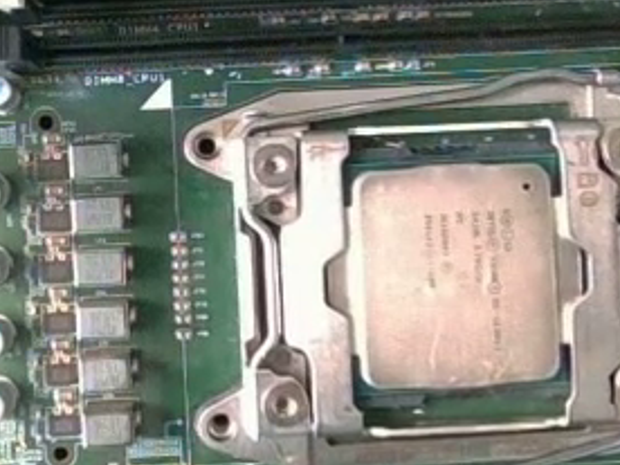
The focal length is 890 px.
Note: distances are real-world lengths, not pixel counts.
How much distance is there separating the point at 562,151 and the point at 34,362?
0.366ft

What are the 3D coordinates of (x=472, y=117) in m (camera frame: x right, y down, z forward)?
(0.032, -0.023, 0.178)

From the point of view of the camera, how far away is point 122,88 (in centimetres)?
17.4

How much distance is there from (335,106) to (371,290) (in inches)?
1.42

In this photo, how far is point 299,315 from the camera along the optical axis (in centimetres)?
17.3

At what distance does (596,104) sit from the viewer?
7.07 inches

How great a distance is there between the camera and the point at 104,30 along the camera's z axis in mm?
173

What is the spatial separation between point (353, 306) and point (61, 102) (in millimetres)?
70

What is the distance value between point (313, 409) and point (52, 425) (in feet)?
0.17

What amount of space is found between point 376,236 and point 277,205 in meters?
0.02

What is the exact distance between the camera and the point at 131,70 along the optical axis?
0.571 ft

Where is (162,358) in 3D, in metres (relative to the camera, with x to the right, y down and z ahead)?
(-0.029, 0.025, 0.178)

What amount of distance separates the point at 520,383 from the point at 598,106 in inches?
2.22

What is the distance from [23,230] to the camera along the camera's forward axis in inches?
6.86

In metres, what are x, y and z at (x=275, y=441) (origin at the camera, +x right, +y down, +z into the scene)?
(-0.007, 0.041, 0.178)

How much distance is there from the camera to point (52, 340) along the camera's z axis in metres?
0.17

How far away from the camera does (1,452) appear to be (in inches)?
6.94

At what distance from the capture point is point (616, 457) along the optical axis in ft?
0.61
